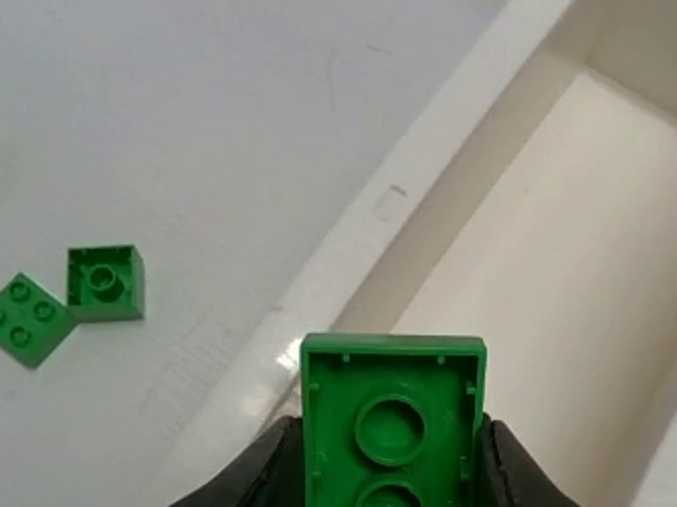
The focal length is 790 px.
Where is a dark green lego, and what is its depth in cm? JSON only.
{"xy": [25, 318], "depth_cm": 37.6}
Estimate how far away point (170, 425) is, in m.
0.386
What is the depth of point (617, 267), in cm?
25.4
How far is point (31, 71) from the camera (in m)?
0.430
